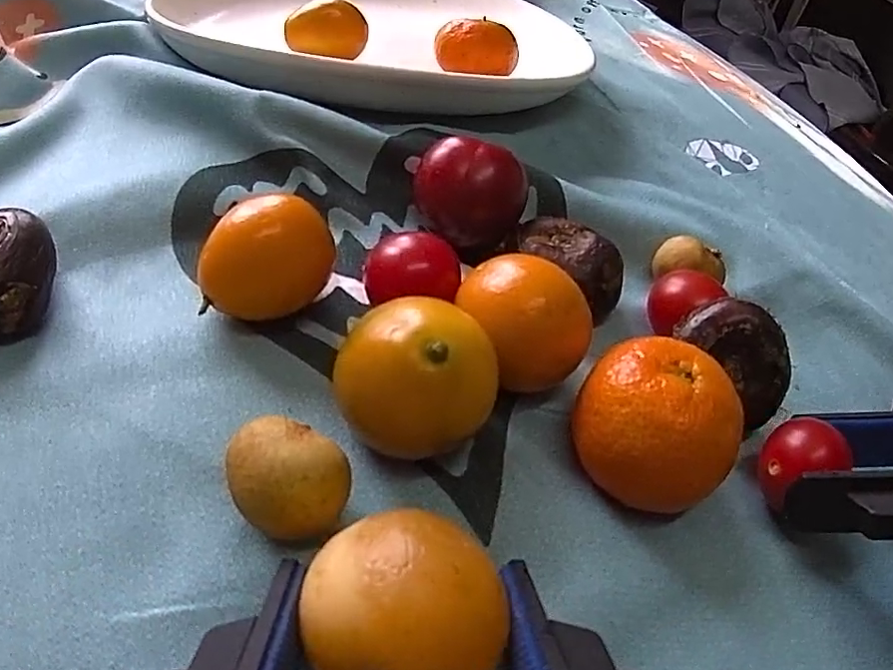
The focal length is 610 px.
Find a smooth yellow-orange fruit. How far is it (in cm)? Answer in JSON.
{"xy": [402, 598], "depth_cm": 9.7}
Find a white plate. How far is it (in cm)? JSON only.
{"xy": [220, 17], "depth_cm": 30.0}
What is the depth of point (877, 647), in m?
0.134
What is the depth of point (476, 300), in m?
0.156
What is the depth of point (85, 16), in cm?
27.1
